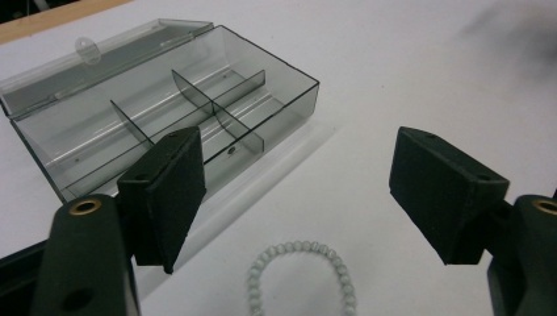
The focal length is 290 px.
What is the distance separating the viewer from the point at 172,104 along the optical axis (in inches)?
10.30

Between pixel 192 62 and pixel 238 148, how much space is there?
12.9cm

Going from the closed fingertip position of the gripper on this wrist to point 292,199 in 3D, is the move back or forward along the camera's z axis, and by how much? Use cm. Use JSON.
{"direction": "forward", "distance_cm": 10.2}

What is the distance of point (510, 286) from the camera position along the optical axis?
66 millimetres

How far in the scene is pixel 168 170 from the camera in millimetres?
80

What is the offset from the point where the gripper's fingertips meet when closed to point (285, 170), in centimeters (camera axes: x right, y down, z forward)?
(0.1, 1.4, 11.8)

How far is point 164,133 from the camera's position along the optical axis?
227 mm

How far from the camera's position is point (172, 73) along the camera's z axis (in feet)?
0.848

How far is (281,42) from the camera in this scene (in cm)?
33.8

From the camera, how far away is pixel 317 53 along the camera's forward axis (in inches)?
12.83

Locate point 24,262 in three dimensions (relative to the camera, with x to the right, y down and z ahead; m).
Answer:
(-0.057, 0.023, 0.064)

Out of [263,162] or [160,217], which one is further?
[263,162]

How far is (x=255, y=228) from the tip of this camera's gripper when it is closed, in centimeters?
10.4

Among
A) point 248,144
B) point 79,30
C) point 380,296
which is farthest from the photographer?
point 79,30

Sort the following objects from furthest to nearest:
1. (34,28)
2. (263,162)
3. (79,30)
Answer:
(34,28) > (79,30) > (263,162)

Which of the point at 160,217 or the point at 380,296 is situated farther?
the point at 380,296

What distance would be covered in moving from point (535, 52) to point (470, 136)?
19.1 cm

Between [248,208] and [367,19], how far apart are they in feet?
1.029

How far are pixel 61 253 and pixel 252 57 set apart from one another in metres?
0.233

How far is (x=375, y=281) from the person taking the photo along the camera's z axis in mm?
176

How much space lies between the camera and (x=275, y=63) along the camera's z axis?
0.244m

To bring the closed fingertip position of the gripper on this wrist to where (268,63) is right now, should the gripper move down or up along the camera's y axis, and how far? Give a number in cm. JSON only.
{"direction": "up", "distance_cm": 7.8}

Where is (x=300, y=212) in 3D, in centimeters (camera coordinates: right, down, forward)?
(1.5, 3.9, 20.3)

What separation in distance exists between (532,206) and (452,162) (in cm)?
2.0

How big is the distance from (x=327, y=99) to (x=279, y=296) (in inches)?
7.22

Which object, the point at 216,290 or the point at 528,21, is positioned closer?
the point at 216,290

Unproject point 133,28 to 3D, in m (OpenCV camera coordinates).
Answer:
(-0.176, -0.158, 0.344)
